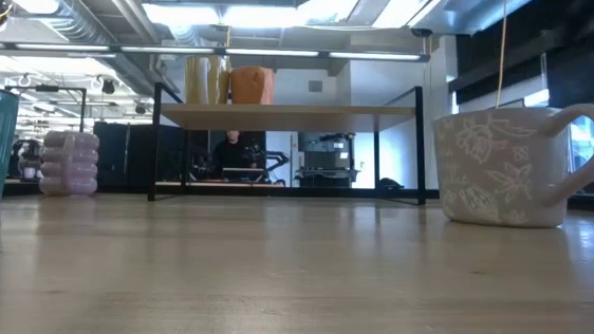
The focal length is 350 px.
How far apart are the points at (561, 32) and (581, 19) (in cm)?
1.4
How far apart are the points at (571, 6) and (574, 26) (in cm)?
3.9
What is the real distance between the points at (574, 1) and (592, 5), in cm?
4.6
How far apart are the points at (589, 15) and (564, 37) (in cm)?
2.0
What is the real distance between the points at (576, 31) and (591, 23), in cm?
1.2
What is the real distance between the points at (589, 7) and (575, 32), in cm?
2.1
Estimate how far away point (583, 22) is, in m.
0.26
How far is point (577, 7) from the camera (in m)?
0.27
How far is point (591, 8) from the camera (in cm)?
26.1
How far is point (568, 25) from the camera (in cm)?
26.7
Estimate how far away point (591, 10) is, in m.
0.26
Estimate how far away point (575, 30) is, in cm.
26.3
